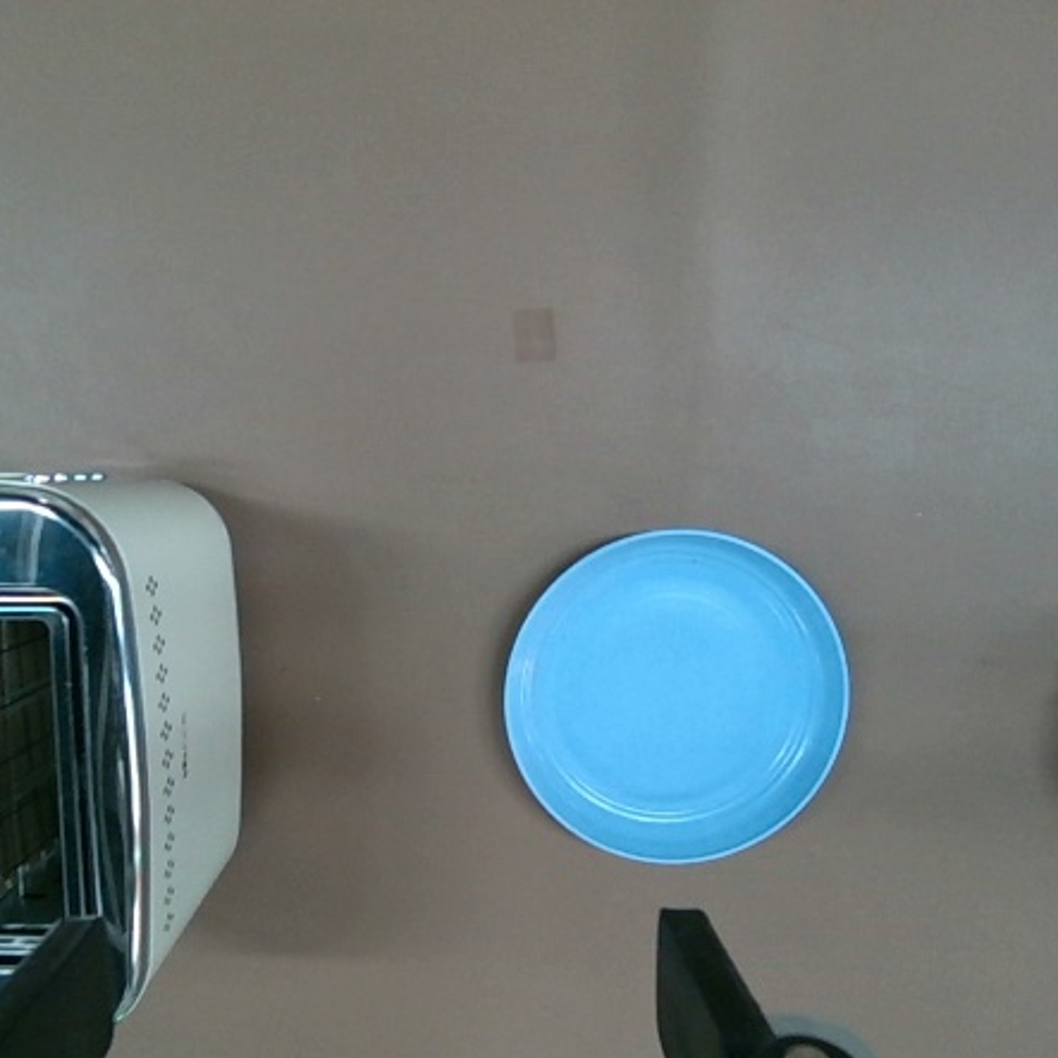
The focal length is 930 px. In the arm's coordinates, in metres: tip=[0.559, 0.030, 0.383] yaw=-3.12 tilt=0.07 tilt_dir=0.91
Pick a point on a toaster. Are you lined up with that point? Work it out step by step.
Toaster: pixel (8, 646)
Spot straight below the gripper: (461, 595)
Offset right in the image ≈ -0.190 m
Offset up in the image ≈ 0.005 m (as if seen from straight overhead; perspective puts the point's pixel below the landing spot)
Image right, in the arm's axes = (cos(yaw), sin(yaw)) = (cos(-3.12), sin(-3.12)) = (-1.000, -0.022)
Image up, in the arm's axes = (-sin(yaw), cos(yaw)) = (0.022, -1.000)
Move = offset right · image right + offset up · image up = -0.190 · (-1.000, -0.022) + 0.005 · (0.022, -1.000) = (0.190, -0.001) m
New position = tip + move = (0.559, 0.030) + (0.190, -0.001) = (0.749, 0.029) m
Length of the move = √(0.190² + (-0.001)²) = 0.190 m
Lined up (within 0.02 m)? 0.190 ≥ 0.02, so no
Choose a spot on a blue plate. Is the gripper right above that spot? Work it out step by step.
Blue plate: pixel (677, 679)
Spot straight below the gripper: (461, 595)
Offset right in the image ≈ 0.128 m
Offset up in the image ≈ -0.051 m
Image right, in the arm's axes = (cos(yaw), sin(yaw)) = (cos(-3.12), sin(-3.12)) = (-1.000, -0.022)
Image up, in the arm's axes = (-sin(yaw), cos(yaw)) = (0.022, -1.000)
Move = offset right · image right + offset up · image up = 0.128 · (-1.000, -0.022) + (-0.051) · (0.022, -1.000) = (-0.129, 0.048) m
New position = tip + move = (0.559, 0.030) + (-0.129, 0.048) = (0.430, 0.078) m
Length of the move = √((-0.129)² + 0.048²) = 0.138 m
Lined up (within 0.02 m)? 0.138 ≥ 0.02, so no
